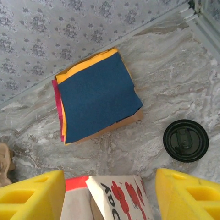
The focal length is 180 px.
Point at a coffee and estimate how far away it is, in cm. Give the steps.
Position in the image: (185, 141)
Edge pixels: (186, 119), (186, 162)
Apparent size = 162 − 119 = 43 px
Actual size ≈ 9.0 cm
Depth = focal length × actual size / apparent size = 180 × 9.0 / 43 = 37.7 cm
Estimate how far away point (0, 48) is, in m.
0.50
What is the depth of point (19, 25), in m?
0.46
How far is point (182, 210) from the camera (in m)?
0.06
